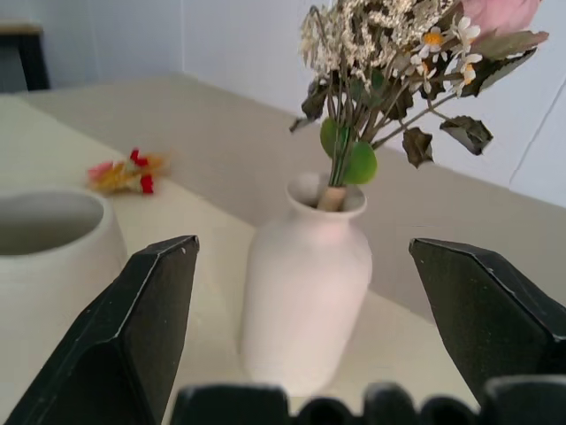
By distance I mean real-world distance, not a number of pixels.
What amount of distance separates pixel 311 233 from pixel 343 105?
0.241 feet

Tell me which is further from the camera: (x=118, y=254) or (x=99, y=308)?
(x=118, y=254)

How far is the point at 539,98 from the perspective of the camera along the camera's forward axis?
21.01 inches

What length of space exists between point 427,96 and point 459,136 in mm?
26

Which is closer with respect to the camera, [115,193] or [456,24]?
[456,24]

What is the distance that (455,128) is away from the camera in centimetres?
17.4

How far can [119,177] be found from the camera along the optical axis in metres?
0.448

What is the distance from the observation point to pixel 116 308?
0.204 feet

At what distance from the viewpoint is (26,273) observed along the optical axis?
5.39 inches

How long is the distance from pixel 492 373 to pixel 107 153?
548 mm

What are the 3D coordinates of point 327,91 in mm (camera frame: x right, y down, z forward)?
(29, -70, 202)

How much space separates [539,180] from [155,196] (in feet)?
1.994

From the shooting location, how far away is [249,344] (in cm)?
24.7

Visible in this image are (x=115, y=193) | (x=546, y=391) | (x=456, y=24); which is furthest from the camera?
(x=115, y=193)

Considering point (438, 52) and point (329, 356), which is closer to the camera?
point (438, 52)

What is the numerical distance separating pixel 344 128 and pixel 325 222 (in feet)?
0.177

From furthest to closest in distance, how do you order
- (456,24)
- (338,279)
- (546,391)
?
(338,279) → (456,24) → (546,391)

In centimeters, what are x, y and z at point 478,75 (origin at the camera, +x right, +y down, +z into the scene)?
(9.7, -6.6, 16.8)

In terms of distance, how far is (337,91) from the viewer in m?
0.197

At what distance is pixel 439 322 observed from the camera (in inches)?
3.53

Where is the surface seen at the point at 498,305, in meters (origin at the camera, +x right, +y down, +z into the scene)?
(0.043, 0.018, 0.068)

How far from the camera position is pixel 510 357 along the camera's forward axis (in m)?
0.065

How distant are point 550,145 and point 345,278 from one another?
1.783 feet
